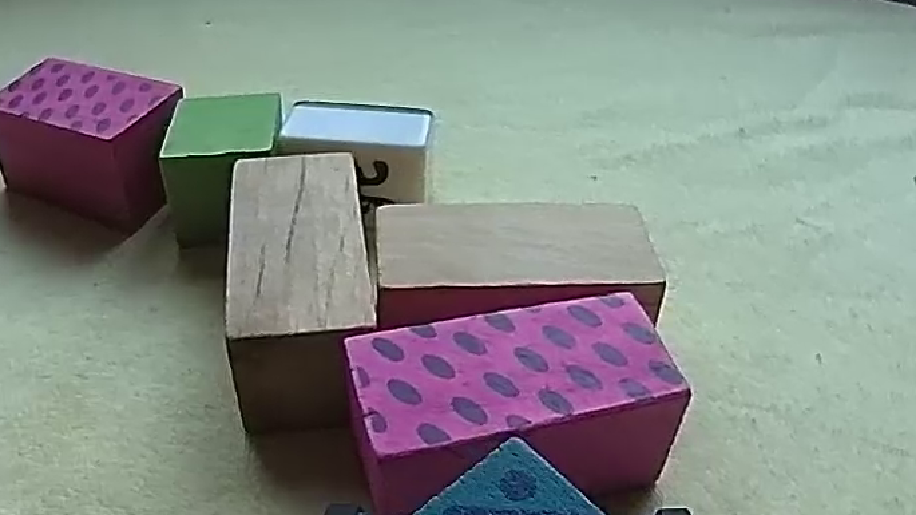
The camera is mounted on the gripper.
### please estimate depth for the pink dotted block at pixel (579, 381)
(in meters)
0.146

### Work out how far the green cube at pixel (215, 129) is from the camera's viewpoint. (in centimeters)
19.5

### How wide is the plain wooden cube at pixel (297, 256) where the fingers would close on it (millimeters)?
29

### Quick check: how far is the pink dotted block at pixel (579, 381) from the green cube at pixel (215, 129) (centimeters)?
11.5

